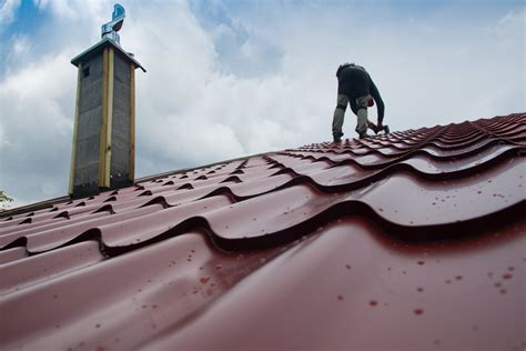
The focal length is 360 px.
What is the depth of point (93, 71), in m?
4.07
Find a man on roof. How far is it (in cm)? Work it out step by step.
Position in the image: (357, 100)
Edges: (351, 63), (362, 138)
Apparent span = √((362 − 351)² + (138 − 63)²) = 76 px
Real span ≈ 101.7 cm
Distance from the camera = focal length × real span ÷ apparent span = 360 × 101.7 ÷ 76 = 481.7 cm
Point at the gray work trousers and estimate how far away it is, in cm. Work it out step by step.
Position in the image: (342, 113)
Edges: (333, 129), (368, 98)
Apparent span = √((368 − 333)² + (129 − 98)²) = 47 px
Real span ≈ 62.6 cm
Distance from the camera = focal length × real span ÷ apparent span = 360 × 62.6 ÷ 47 = 479.5 cm
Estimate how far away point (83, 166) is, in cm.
382.3
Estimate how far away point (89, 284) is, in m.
1.31
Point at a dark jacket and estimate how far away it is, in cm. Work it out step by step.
Position in the image: (358, 87)
Edges: (340, 66), (383, 119)
Apparent span = √((383 − 340)² + (119 − 66)²) = 68 px
Real span ≈ 92.8 cm
Distance from the camera = focal length × real span ÷ apparent span = 360 × 92.8 ÷ 68 = 491.3 cm
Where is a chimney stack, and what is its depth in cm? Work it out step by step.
Position in the image: (104, 116)
Edges: (95, 193), (115, 4)
Apparent span = √((115 − 95)² + (193 − 4)²) = 190 px
Real span ≈ 205.8 cm
Distance from the camera = focal length × real span ÷ apparent span = 360 × 205.8 ÷ 190 = 389.9 cm
